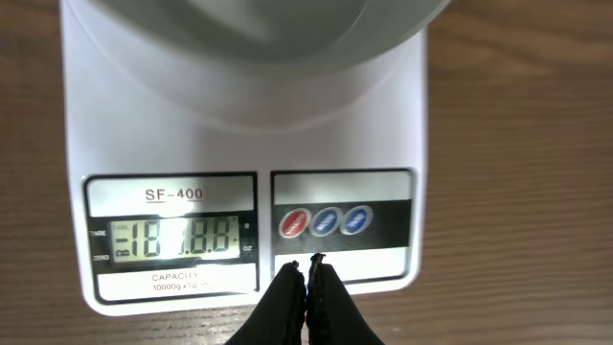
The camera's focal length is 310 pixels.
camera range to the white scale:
13.3 cm
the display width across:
1.7 cm
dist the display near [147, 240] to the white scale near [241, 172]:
4.8 cm
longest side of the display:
5.1 cm
